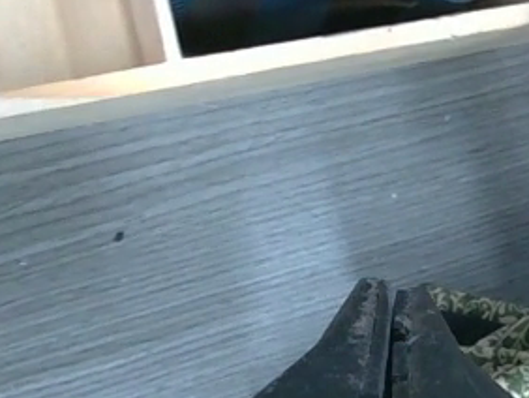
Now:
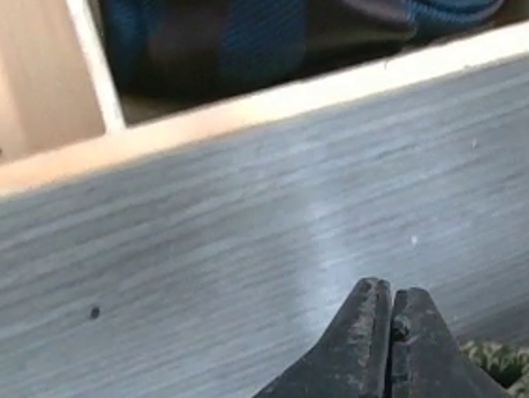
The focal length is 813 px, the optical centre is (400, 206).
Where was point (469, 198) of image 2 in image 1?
[441, 164]
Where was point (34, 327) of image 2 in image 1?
[67, 244]
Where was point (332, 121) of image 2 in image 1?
[331, 89]
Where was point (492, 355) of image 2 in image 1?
[457, 300]
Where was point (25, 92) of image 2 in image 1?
[76, 38]
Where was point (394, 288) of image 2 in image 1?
[376, 236]
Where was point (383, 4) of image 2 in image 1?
out of view
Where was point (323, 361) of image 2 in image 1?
on the gripper
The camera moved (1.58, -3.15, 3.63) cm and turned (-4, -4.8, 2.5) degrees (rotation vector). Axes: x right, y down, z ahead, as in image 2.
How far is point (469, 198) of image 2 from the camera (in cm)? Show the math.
Same point in image 1: (441, 164)
Lens distortion: small
With the camera's turn undone = (441, 164) rotated by (4, 4.8, -2.5) degrees = (507, 103)
Disparity in y = 103 - 198 = -95 px
Pixels from centre = 103 - 206 = -103 px
Depth = (focal length * move down - pixels from centre * move ahead) / disparity = (813 * (-3.15) - (-103) * 3.63) / (-95) = (-2560.95 - (-373.89)) / (-95) = -2187.06 / (-95) = 23.0 cm
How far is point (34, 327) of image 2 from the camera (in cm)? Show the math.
Same point in image 1: (67, 244)
Lens distortion: small
With the camera's turn undone = (67, 244) rotated by (4, 4.8, -2.5) degrees = (145, 199)
Disparity in y = 199 - 327 = -128 px
Pixels from centre = 199 - 206 = -7 px
Depth = (focal length * move down - pixels from centre * move ahead) / disparity = (813 * (-3.15) - (-7) * 3.63) / (-128) = (-2560.95 - (-25.41)) / (-128) = -2535.54 / (-128) = 19.8 cm
